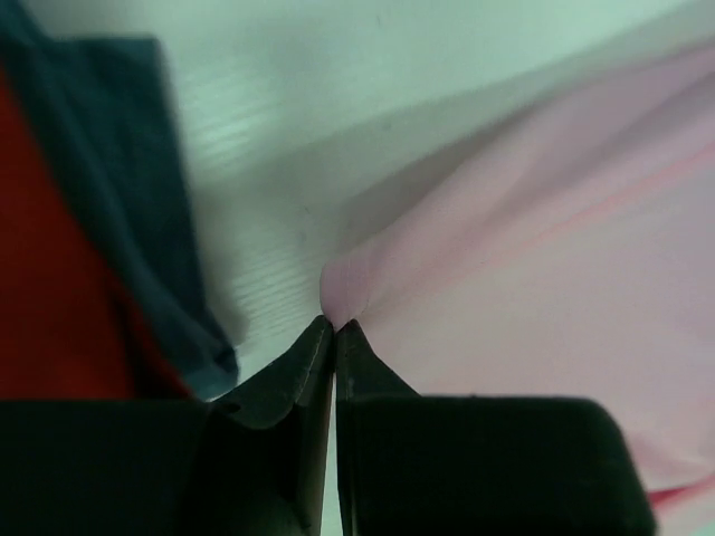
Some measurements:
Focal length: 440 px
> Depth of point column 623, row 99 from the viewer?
The estimated depth of point column 623, row 99 from the camera is 19.6 centimeters.
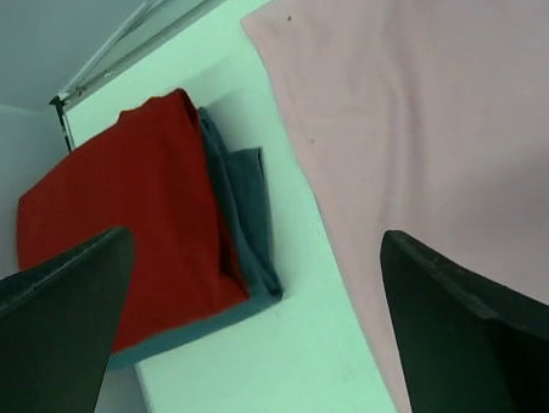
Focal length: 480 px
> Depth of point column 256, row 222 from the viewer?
The estimated depth of point column 256, row 222 from the camera is 44.6 centimeters.
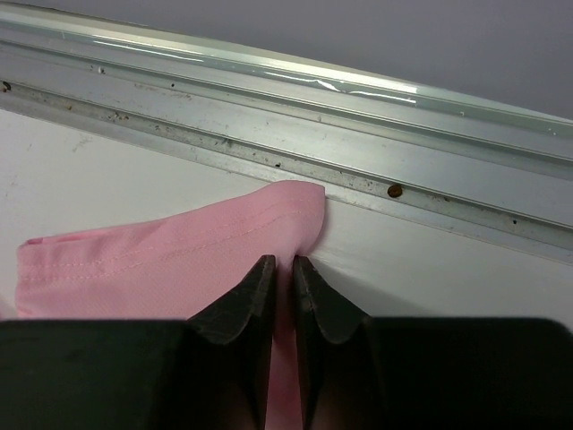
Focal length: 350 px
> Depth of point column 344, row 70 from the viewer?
The estimated depth of point column 344, row 70 from the camera is 19.2 centimeters.
